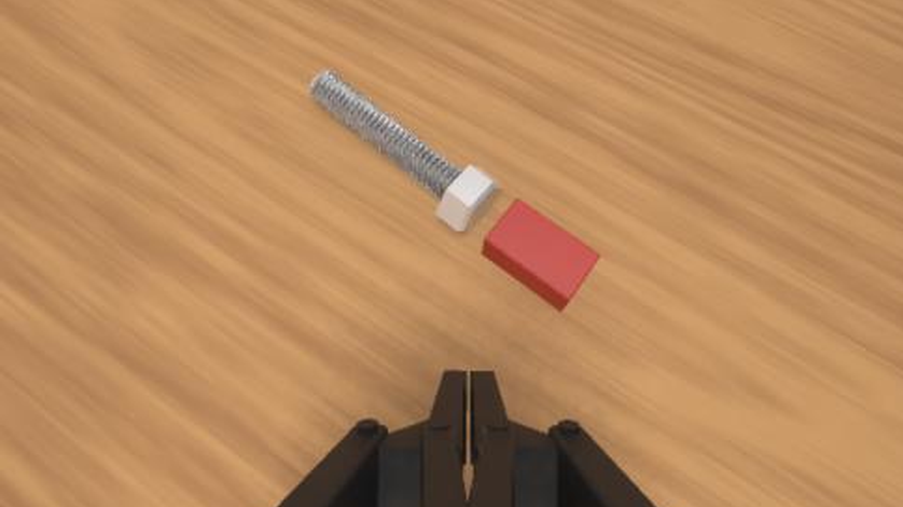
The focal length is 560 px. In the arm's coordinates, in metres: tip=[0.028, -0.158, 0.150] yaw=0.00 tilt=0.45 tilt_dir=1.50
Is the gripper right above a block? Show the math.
Block: at (540, 254)
Spot straight below the gripper: (460, 424)
Offset right in the image ≈ 0.036 m
Offset up in the image ≈ 0.074 m
Image right, in the arm's axes = (cos(yaw), sin(yaw)) = (cos(0.00), sin(0.00)) = (1.000, 0.000)
Image up, in the arm's axes = (-sin(yaw), cos(yaw)) = (0.000, 1.000)
Move = offset right × image right + offset up × image up = 0.036 × (1.000, 0.000) + 0.074 × (0.000, 1.000) = (0.036, 0.074) m
Goal = tip + move = (0.028, -0.158) + (0.036, 0.074) = (0.064, -0.084) m
Distance to move = √(0.036² + 0.074²) = 0.082 m
Lined up (within 0.02 m)? 0.082 ≥ 0.02, so no
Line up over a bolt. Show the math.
Bolt: at (409, 153)
Spot straight below the gripper: (460, 424)
Offset right in the image ≈ -0.030 m
Offset up in the image ≈ 0.128 m
Image right, in the arm's axes = (cos(yaw), sin(yaw)) = (cos(0.00), sin(0.00)) = (1.000, 0.000)
Image up, in the arm's axes = (-sin(yaw), cos(yaw)) = (0.000, 1.000)
Move = offset right × image right + offset up × image up = -0.030 × (1.000, 0.000) + 0.128 × (0.000, 1.000) = (-0.030, 0.128) m
Goal = tip + move = (0.028, -0.158) + (-0.030, 0.128) = (-0.002, -0.030) m
Distance to move = √((-0.030)² + 0.128²) = 0.131 m
Lined up before the move (within 0.02 m)? 0.131 ≥ 0.02, so no
